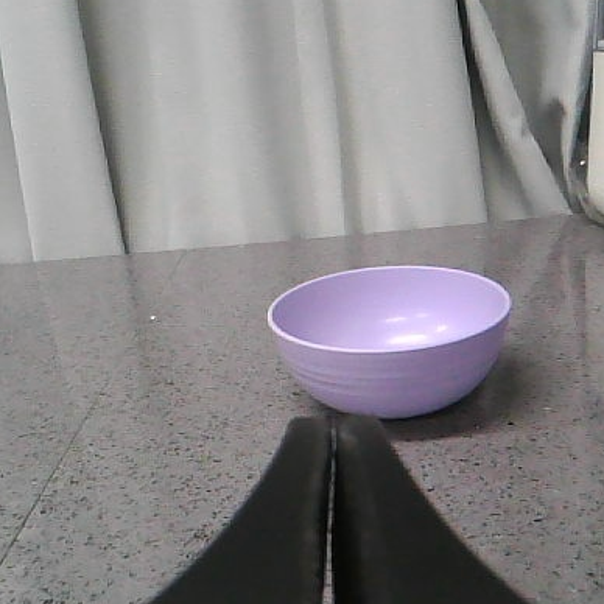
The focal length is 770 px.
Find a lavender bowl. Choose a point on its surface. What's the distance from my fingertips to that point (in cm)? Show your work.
Where the fingertips would meet: at (337, 471), depth ≈ 12.0 cm
Lavender bowl: at (410, 358), depth ≈ 36.5 cm
Forward = object depth − fingertip depth = 36.5 − 12.0 = 24.5 cm
Right of the fingertips ≈ 3.5 cm
Down from the fingertips ≈ 0.8 cm
Total distance = √(forward² + right² + down²) = √(24.5² + 3.5² + 0.8²) = 24.8 cm
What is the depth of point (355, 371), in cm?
37.4
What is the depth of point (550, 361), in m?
0.47
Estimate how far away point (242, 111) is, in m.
0.77
